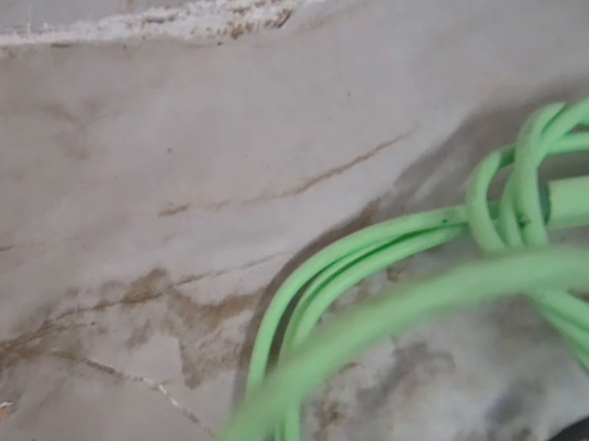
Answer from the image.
Between the surface at x=106, y=135 and the surface at x=57, y=439, the lens is nearest to the surface at x=57, y=439.
The surface at x=132, y=44 is at a depth of 15.4 centimeters.
The surface at x=467, y=199 is at a depth of 12.8 centimeters.
Relative to the camera, the surface at x=562, y=359 sits at a depth of 12.0 centimeters.
The surface at x=172, y=249 has a depth from the camera of 13.2 centimeters.
